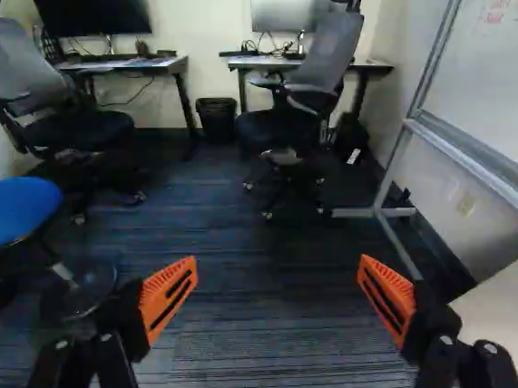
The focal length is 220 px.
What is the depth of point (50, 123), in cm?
125.8
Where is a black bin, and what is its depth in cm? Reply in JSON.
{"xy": [217, 111], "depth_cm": 204.4}
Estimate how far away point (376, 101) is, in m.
1.890
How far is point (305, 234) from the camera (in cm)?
134.0
